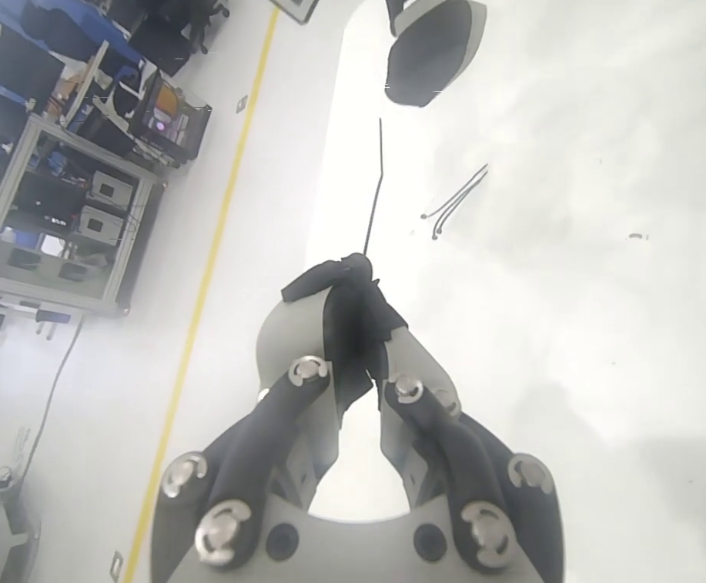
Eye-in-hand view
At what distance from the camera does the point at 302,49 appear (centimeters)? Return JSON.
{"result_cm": 222.0}

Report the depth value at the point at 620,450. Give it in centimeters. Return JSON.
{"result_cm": 23.1}

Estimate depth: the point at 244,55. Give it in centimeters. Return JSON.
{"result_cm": 283.5}

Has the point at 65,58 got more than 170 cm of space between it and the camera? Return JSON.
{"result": true}

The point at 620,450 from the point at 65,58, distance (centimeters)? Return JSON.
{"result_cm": 398.2}

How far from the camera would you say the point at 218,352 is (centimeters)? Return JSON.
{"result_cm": 185.2}

